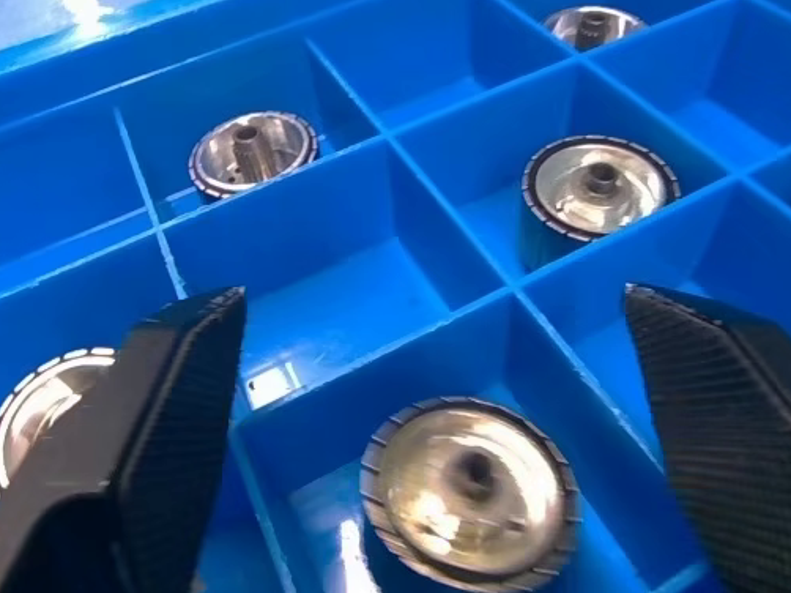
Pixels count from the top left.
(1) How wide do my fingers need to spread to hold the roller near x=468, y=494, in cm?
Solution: 3.8cm.
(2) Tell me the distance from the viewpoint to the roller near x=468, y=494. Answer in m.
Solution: 0.109m.
